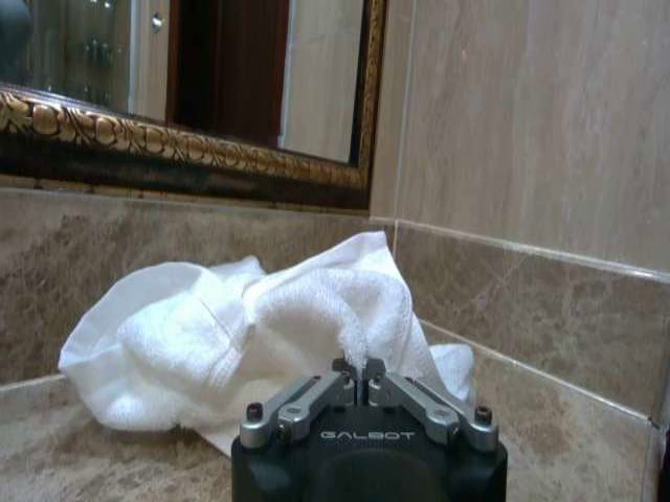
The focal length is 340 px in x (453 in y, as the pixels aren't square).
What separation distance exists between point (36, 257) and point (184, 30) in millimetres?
1158

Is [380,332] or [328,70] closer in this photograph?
[380,332]

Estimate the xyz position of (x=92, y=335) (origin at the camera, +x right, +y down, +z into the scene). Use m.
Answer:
(-0.163, 0.039, 0.224)

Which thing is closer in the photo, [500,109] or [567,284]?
[567,284]

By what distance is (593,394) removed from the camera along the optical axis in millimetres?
377

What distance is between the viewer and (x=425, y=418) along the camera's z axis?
0.124 m

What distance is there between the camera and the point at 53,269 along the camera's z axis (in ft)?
0.868

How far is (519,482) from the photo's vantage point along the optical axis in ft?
0.791

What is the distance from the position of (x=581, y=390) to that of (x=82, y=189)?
1.719 ft

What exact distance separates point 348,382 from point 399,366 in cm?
4.4

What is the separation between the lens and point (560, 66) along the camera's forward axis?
16.44 inches

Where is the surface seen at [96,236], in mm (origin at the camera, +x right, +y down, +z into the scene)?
(-203, -12, 283)

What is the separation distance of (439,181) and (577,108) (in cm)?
18.5

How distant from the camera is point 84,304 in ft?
0.918

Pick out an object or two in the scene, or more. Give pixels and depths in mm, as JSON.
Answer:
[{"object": "towel", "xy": [251, 335], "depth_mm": 211}]

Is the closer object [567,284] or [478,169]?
[567,284]

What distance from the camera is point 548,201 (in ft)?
1.391

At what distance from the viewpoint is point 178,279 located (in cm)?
24.5
